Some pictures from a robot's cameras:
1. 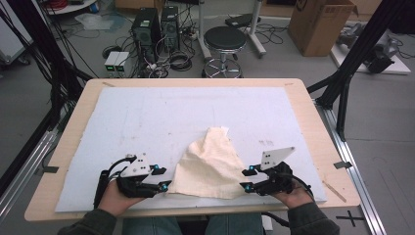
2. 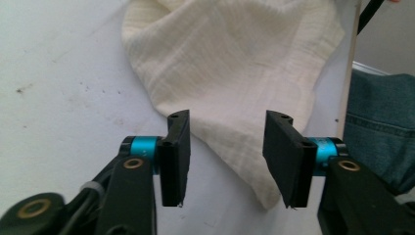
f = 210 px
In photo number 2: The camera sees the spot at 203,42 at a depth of 7.2in.
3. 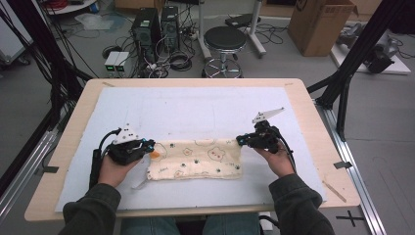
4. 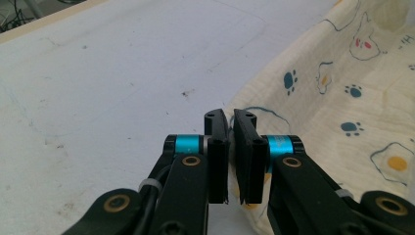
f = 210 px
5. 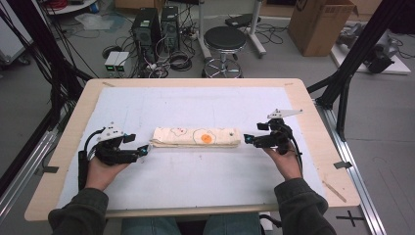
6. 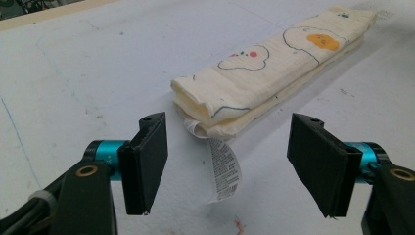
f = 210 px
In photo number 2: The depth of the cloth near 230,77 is 7.6in.
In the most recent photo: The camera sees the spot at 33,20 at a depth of 11.5in.
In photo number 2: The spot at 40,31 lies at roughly 9.4in from the camera.
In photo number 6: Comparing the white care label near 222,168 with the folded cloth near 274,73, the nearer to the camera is the white care label.
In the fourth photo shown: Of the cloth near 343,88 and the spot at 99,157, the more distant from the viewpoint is the cloth near 343,88.
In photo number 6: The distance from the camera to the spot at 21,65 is 9.1in.
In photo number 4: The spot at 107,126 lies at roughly 7.2in from the camera.
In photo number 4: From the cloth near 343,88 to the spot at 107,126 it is 8.5in.
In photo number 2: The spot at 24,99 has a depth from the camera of 7.1in.
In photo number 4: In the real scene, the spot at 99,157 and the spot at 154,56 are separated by 5.1in, point to point.
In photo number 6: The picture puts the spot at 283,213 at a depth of 5.8in.
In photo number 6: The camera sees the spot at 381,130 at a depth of 8.0in.
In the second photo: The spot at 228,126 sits 6.1in from the camera.
